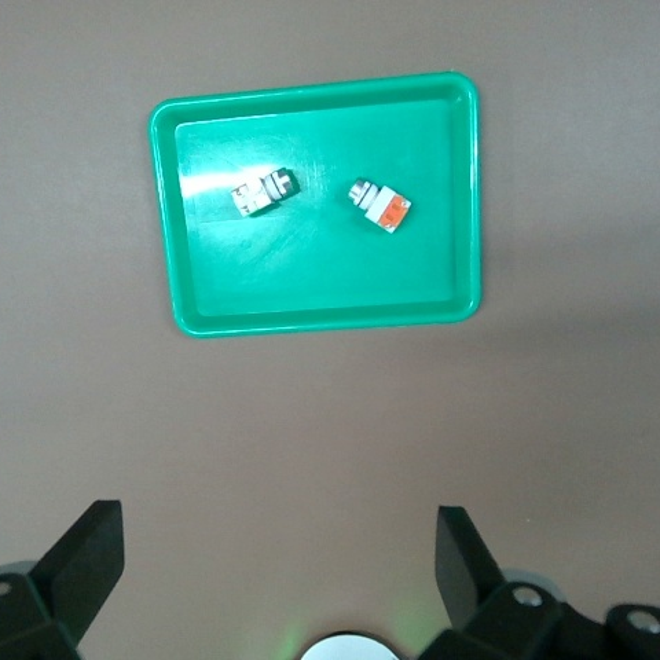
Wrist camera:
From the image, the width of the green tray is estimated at 333mm.
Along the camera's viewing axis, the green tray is 596mm out.
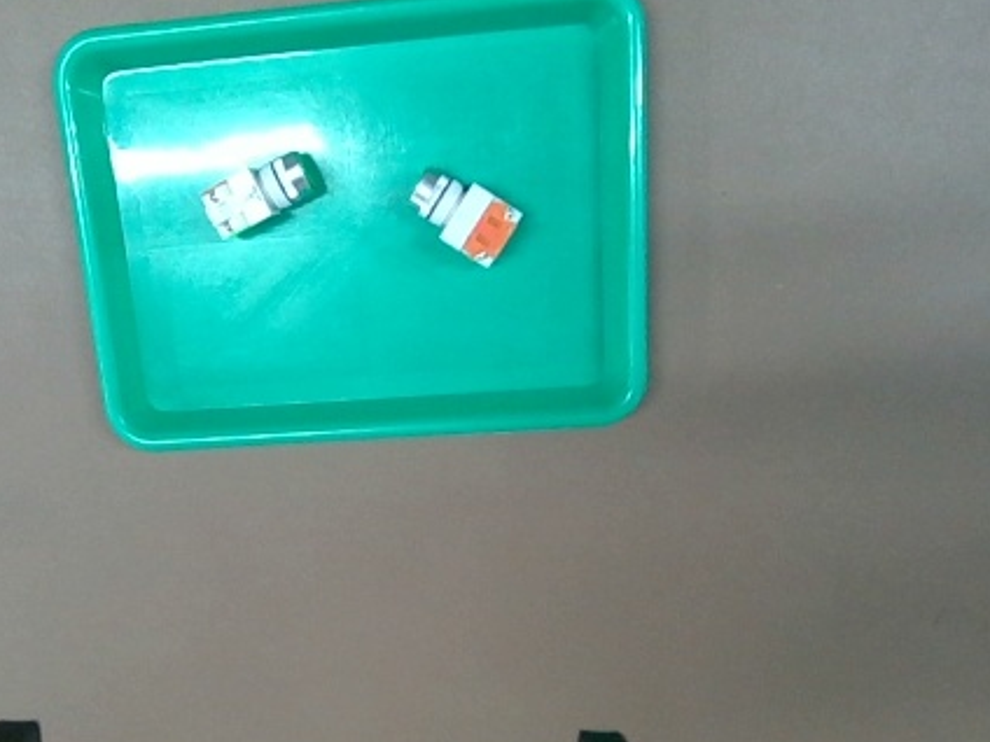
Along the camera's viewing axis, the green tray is 572mm out.
